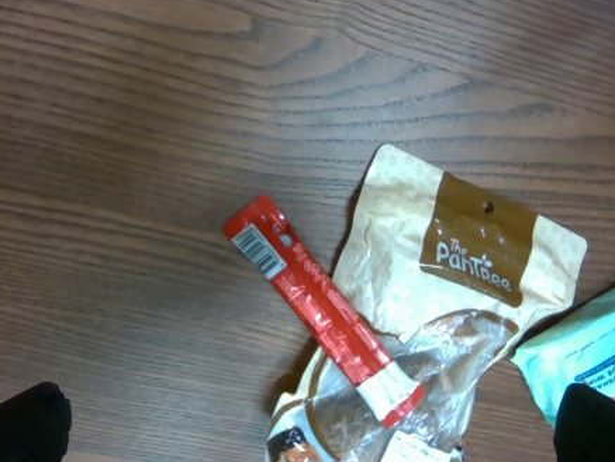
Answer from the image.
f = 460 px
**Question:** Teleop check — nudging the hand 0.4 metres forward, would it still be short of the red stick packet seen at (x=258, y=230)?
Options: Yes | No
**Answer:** No

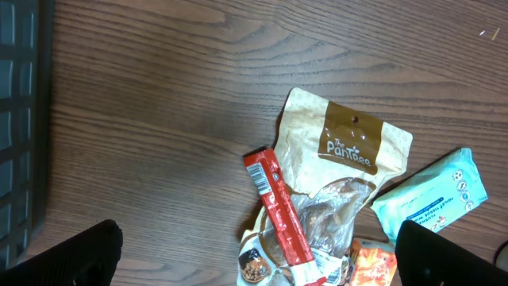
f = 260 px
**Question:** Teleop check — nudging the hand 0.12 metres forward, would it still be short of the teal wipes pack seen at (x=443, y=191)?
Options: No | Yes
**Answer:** Yes

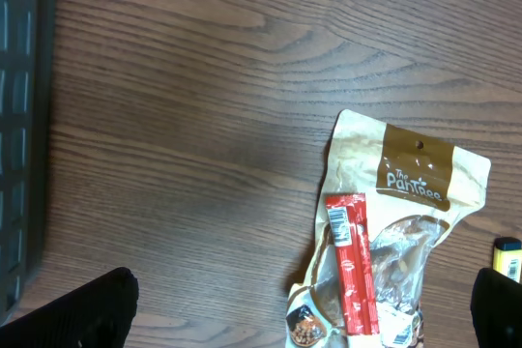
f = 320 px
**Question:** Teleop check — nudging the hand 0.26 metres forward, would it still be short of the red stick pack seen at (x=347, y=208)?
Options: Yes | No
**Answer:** No

